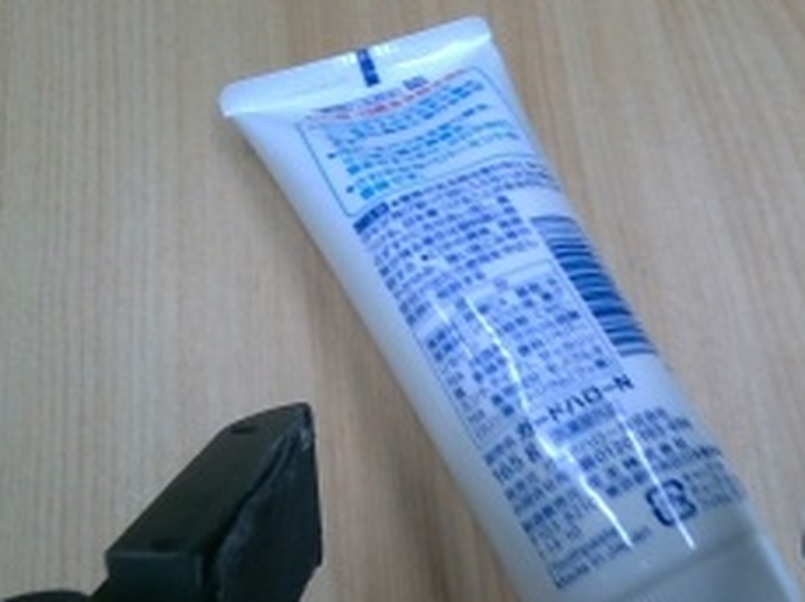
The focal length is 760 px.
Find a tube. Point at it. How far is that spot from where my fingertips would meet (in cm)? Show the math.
Where the fingertips would meet: at (559, 439), depth ~ 11.2 cm
Tube: at (530, 379), depth ~ 12.1 cm
Forward = object depth - fingertip depth = 12.1 - 11.2 = 0.9 cm
Right of the fingertips ~ -0.4 cm
Down from the fingertips ~ -0.9 cm
Distance = sqrt(forward**2 + right**2 + down**2) = sqrt(0.9**2 + (-0.4)**2 + (-0.9)**2) = 1.3 cm
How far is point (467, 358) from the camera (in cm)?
12.3
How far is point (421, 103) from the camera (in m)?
0.153
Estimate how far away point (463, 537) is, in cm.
14.3
